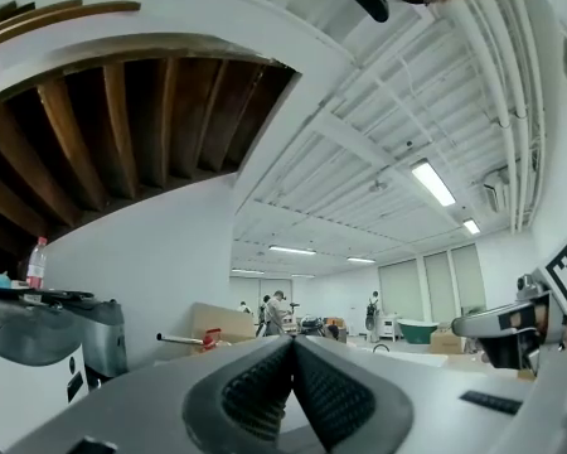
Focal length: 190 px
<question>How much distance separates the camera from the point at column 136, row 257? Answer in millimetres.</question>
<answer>1303</answer>
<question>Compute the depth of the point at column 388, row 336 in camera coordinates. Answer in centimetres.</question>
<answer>458.8</answer>
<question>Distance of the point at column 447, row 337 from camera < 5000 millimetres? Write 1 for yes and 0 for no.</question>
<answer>1</answer>
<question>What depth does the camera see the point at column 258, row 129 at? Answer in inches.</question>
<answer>61.4</answer>
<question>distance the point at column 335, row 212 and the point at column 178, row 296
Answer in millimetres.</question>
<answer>2590</answer>
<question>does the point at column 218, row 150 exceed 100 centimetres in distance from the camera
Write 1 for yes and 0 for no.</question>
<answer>1</answer>
